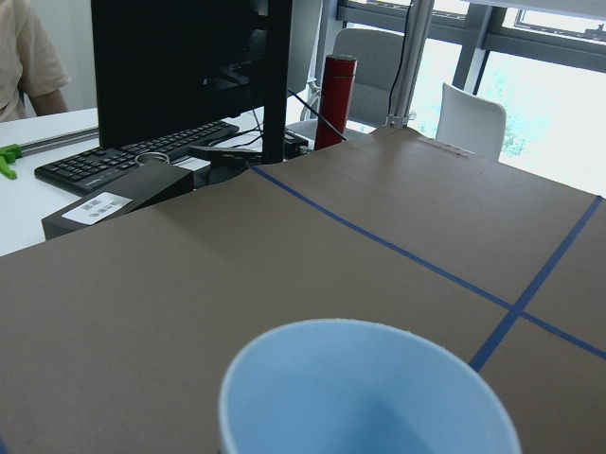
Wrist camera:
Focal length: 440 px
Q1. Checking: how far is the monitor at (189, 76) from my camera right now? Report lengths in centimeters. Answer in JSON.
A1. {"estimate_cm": 65}

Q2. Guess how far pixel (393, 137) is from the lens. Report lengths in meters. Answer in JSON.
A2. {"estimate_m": 0.85}

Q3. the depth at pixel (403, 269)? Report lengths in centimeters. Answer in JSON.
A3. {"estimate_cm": 48}

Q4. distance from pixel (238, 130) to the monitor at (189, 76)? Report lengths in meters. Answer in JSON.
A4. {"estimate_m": 0.41}

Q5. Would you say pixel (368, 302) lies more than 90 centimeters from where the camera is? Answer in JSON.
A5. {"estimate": false}

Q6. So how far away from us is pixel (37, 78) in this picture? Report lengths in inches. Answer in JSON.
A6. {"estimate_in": 49}

